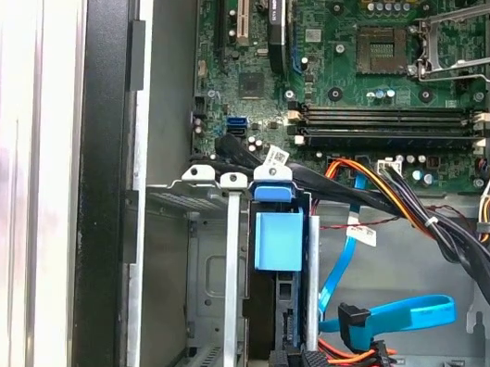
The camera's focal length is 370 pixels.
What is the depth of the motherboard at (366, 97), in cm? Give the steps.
Real size ≈ 23.9 cm
Edge pixels: (195, 97), (485, 97)
Apparent size = 485 − 195 = 290 px
Distance = focal length × real size / apparent size = 370 × 23.9 / 290 = 30.5 cm
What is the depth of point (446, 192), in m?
0.304
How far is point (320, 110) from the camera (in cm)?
30.3
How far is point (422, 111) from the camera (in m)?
0.297
